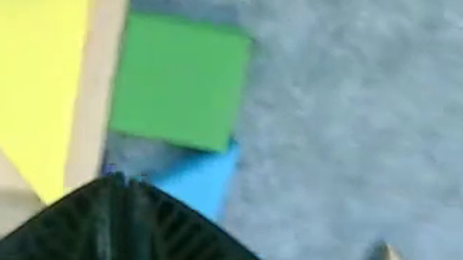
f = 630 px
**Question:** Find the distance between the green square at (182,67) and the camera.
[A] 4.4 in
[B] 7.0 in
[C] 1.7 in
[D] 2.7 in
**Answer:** [B] 7.0 in

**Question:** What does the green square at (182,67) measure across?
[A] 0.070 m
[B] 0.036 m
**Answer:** [B] 0.036 m

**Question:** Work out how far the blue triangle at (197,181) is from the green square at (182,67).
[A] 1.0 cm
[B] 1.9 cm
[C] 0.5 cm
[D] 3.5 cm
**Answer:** [D] 3.5 cm

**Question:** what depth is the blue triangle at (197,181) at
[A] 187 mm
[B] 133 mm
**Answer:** [A] 187 mm

